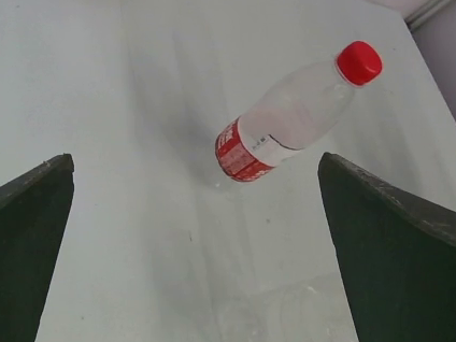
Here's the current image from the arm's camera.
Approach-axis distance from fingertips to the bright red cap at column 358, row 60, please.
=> 5.8 inches
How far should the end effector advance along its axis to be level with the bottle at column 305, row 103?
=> 5.7 inches
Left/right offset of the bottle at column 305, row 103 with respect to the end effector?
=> right 3.5 inches
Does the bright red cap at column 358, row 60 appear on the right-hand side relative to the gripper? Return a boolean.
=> true
